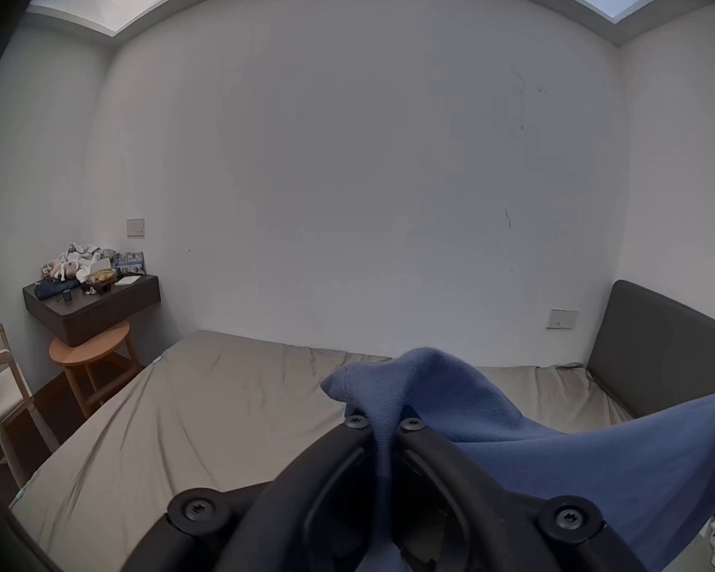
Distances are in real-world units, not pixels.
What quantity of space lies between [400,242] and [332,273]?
287 mm

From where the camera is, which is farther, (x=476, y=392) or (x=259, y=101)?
(x=259, y=101)

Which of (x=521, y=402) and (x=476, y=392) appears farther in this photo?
(x=521, y=402)

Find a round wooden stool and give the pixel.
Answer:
(93, 355)

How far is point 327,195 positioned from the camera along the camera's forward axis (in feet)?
3.113

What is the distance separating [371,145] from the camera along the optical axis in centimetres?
88.2

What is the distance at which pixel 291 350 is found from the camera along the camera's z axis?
108.6cm

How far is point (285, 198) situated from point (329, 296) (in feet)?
1.395

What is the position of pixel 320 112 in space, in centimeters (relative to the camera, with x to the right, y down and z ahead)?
(-16.3, -66.6, 86.5)

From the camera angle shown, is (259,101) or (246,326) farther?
(246,326)

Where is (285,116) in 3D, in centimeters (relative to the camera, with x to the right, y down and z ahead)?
(-30.4, -66.7, 88.1)

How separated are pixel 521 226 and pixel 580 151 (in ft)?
1.592

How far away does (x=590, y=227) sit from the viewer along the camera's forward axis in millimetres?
825

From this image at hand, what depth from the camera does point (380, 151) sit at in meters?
0.883

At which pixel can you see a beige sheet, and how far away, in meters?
[217, 412], 0.691 meters

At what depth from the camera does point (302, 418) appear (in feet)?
2.366

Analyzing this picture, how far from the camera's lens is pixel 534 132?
2.530ft

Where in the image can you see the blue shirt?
(569, 465)

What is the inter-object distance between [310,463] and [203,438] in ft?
2.499

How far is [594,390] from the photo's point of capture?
782 mm
